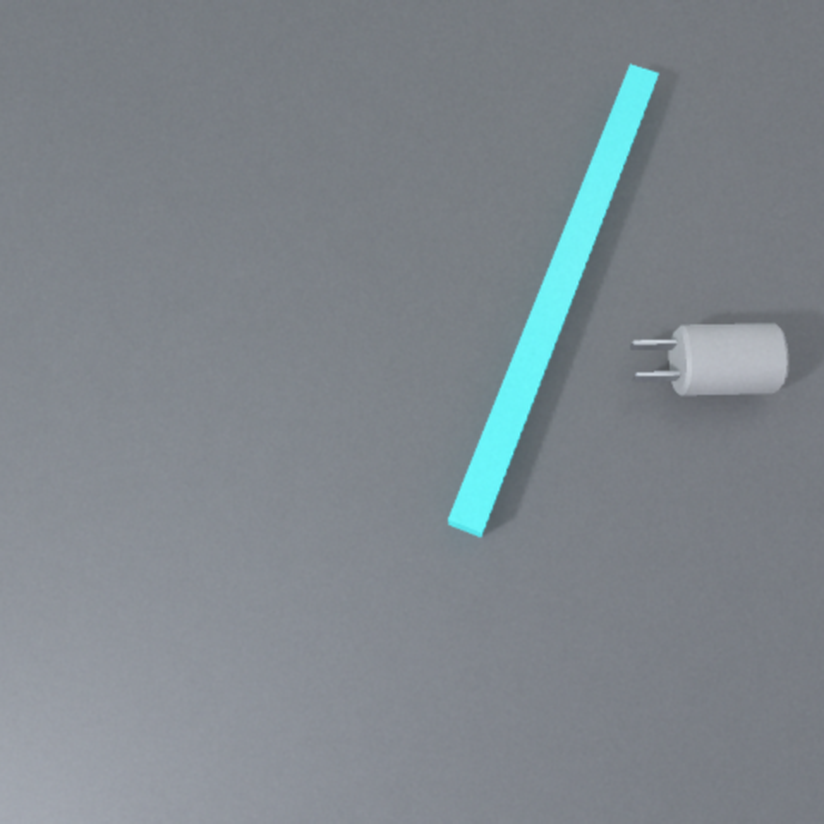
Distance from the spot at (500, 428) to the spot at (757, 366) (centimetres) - 9.5 centimetres
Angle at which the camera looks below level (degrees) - 72°
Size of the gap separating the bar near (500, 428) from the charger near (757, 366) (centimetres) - 2.7 centimetres
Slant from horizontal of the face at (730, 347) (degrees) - 0°
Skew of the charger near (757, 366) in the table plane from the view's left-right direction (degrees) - 0°
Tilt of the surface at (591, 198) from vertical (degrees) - 90°
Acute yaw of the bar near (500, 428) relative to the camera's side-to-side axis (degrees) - 67°
